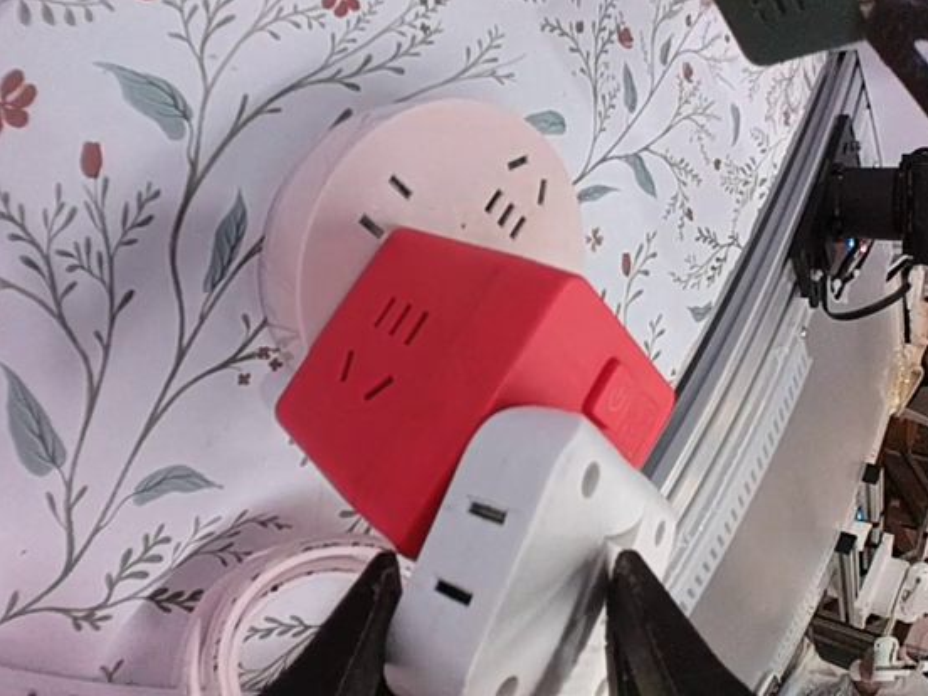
Which way across the photo must the floral cloth at (175, 41) be dragged so that it reaches the red cube at (454, 333)? Answer right or left.
Answer:
Right.
Which direction in the image, down or up, should the red cube at (454, 333) be moved toward the floral cloth at (175, 41)?
Answer:
Up.
